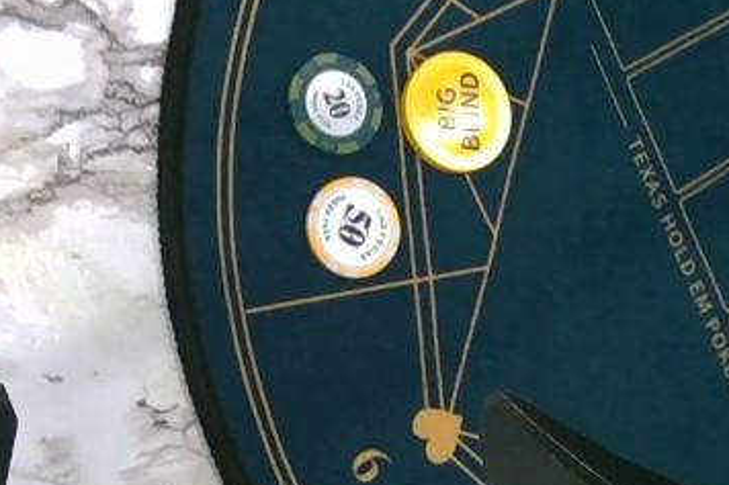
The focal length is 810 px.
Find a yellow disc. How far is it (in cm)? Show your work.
Position in the image: (453, 99)
Endpoints: (415, 71), (498, 154)
Apparent size = √((498 - 415)² + (154 - 71)²) = 117 px
Real size ≈ 5.0 cm
Distance from the camera = focal length × real size / apparent size = 810 × 5.0 / 117 = 34.6 cm
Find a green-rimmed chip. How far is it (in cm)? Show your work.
Position in the image: (336, 103)
Endpoints: (335, 54), (335, 152)
Apparent size = 152 - 54 = 98 px
Real size ≈ 4.0 cm
Distance from the camera = focal length × real size / apparent size = 810 × 4.0 / 98 = 33.1 cm
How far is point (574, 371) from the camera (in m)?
0.36
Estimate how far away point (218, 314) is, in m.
0.30
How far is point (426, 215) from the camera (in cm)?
33.4
